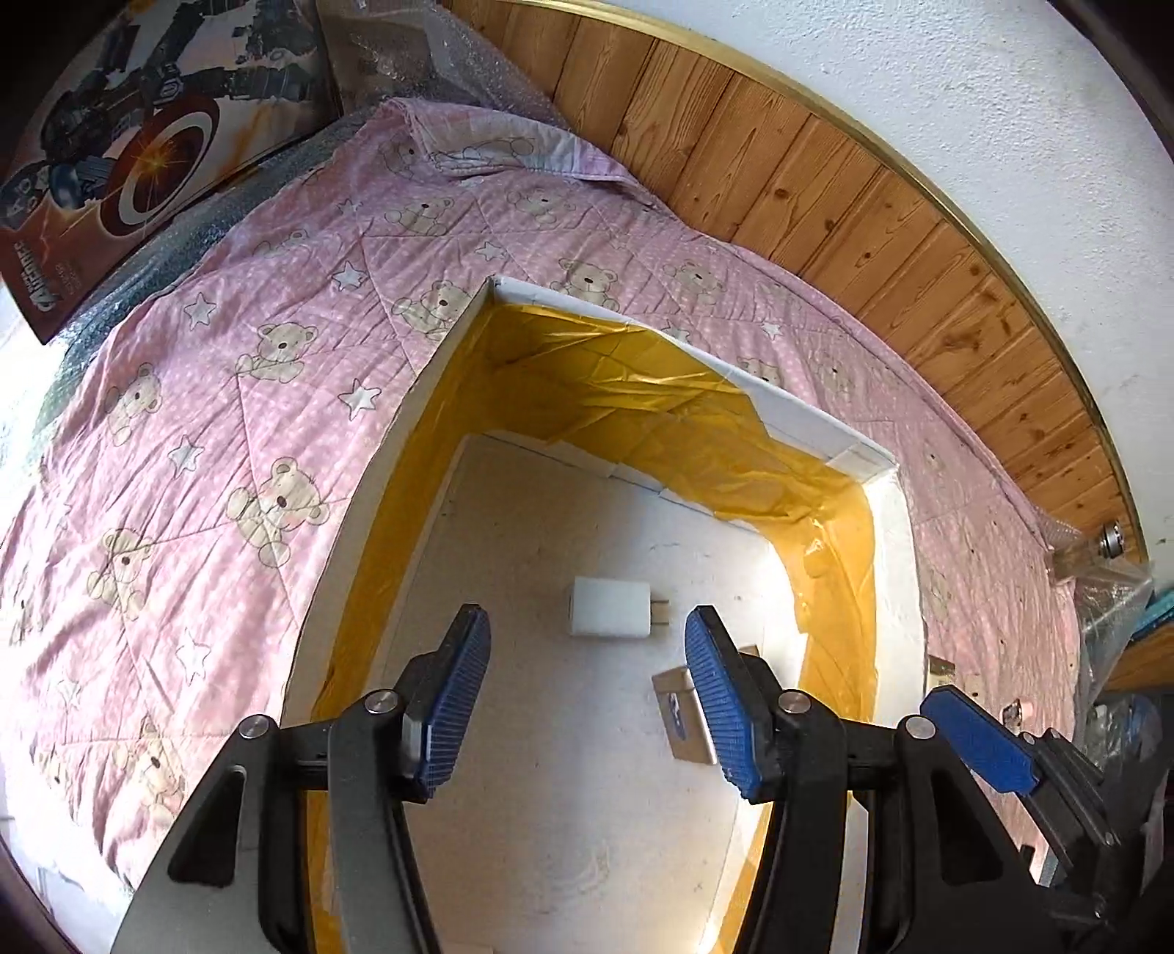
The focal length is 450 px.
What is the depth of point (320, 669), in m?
0.12
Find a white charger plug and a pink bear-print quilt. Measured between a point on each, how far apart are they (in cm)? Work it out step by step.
White charger plug: pixel (613, 605), depth ≈ 22.8 cm
Pink bear-print quilt: pixel (241, 447), depth ≈ 21.8 cm
Difference across the image ≈ 24.3 cm
Depth difference = 22.8 - 21.8 = 1.0 cm
Distance = √(difference across the image² + depth difference²) = √(24.3² + 1.0²) = 24.3 cm
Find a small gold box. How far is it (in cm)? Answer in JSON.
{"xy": [687, 715], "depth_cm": 19.9}
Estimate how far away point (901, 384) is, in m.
0.47
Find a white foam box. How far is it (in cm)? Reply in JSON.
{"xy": [808, 433], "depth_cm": 20.2}
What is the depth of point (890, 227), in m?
0.35
